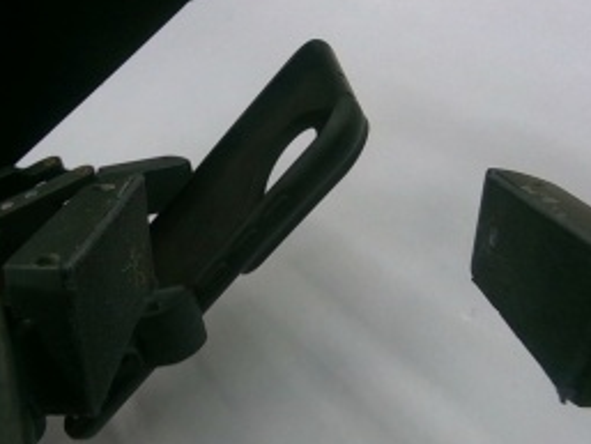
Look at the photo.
In this photo, of the surface at 571,90 and the surface at 217,31, the one closer to the camera is the surface at 571,90.
The estimated depth of the surface at 444,141 from the camera is 28.2 centimeters.
From the viewpoint of this photo, the surface at 251,224 is 14.1 centimeters away.
The nearer to the camera, of the surface at 348,233 and the surface at 355,440, is the surface at 355,440.
Taking depth into account, the surface at 217,31 and the surface at 355,440 are 36.5 centimeters apart.
The surface at 417,65 appears at a camera distance of 32.3 centimeters.
The straight-line distance between the surface at 251,224 and the surface at 348,233 is 13.8 centimeters.
From the surface at 571,90 to the surface at 444,141 it is 6.9 centimeters.
